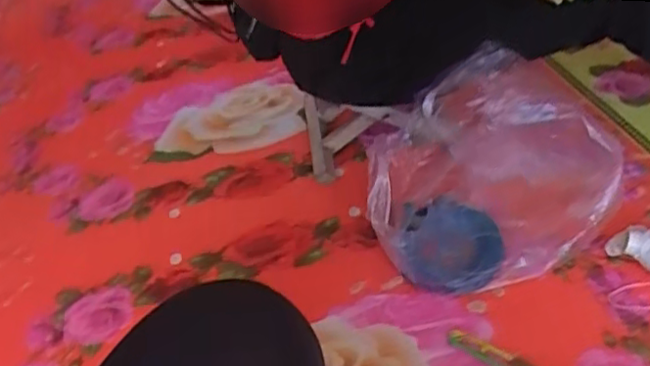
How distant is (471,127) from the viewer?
40.19 inches

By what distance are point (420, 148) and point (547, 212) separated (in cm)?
22.5

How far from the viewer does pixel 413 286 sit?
36.86 inches

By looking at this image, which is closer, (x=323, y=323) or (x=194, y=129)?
(x=323, y=323)

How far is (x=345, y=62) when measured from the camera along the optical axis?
1092 millimetres

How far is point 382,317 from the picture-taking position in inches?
36.30

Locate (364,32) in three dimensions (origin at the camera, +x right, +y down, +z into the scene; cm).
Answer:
(5.3, -20.2, 88.6)

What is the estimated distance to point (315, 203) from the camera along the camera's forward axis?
1180 mm

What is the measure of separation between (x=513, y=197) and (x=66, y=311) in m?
0.70

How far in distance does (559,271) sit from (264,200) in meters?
0.52

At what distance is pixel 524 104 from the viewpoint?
88.8cm

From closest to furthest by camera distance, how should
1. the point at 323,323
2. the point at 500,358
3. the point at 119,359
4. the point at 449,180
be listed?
the point at 119,359 < the point at 500,358 < the point at 323,323 < the point at 449,180

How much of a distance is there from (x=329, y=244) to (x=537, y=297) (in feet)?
1.07

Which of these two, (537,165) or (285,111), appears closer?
(537,165)

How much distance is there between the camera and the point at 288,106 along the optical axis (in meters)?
1.70

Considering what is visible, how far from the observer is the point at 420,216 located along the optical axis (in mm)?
977

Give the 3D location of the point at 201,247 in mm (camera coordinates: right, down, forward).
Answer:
(-205, 106, 1092)

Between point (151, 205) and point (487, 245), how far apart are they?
608 mm

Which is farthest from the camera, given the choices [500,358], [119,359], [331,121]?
[331,121]

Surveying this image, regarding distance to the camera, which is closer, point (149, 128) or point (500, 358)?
point (500, 358)

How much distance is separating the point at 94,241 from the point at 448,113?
611mm

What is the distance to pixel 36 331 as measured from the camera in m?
0.95

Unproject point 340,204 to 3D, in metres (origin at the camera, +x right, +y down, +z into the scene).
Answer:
(0.027, 0.037, 1.170)
